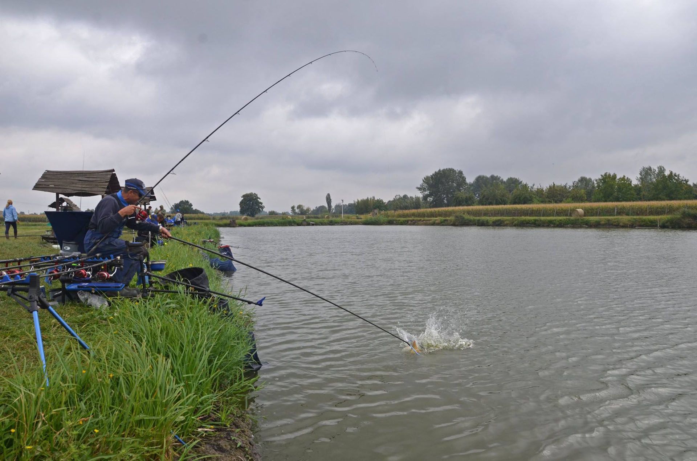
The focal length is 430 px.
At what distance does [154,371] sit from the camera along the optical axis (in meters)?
3.41

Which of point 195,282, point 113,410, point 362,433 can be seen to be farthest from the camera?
point 195,282

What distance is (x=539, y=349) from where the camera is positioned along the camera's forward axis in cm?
687

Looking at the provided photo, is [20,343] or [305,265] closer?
[20,343]

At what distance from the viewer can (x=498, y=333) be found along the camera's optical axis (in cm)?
777

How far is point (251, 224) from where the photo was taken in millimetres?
79812

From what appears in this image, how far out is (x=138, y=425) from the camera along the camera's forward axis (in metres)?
3.00

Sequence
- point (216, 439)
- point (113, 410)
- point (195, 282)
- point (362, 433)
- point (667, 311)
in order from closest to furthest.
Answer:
1. point (113, 410)
2. point (216, 439)
3. point (362, 433)
4. point (195, 282)
5. point (667, 311)

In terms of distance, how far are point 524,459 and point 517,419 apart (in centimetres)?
76

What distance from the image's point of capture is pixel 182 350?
171 inches

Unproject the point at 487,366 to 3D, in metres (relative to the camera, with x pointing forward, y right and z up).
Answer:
(6.22, 2.00, -1.95)

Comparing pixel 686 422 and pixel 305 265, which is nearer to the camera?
pixel 686 422

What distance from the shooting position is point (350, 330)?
7945 millimetres

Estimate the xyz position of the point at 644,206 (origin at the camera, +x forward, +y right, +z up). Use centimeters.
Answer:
(4797, 3278, 261)

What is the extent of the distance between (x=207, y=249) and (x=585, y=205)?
195ft

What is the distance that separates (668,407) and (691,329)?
383 centimetres

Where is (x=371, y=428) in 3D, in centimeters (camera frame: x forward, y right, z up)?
(450, 24, -205)

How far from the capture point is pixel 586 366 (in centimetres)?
613

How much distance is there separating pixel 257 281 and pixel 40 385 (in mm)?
10905

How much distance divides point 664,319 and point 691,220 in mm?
39506

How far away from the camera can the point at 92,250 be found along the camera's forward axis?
16.7ft

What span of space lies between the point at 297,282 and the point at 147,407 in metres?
10.3
